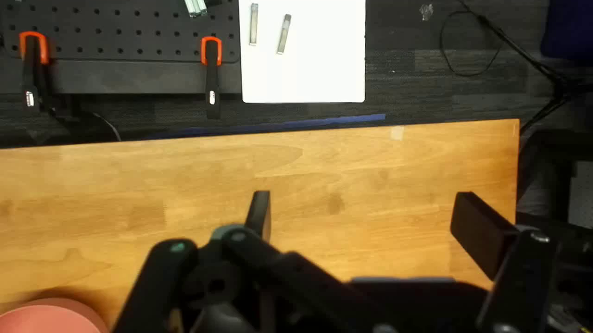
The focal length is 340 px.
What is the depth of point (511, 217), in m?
0.675
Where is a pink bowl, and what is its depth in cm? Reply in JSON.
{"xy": [50, 319], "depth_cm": 51.2}
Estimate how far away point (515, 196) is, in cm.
67.1
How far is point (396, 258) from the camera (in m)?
0.631
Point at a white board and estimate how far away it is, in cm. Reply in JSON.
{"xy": [304, 64], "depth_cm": 63.5}
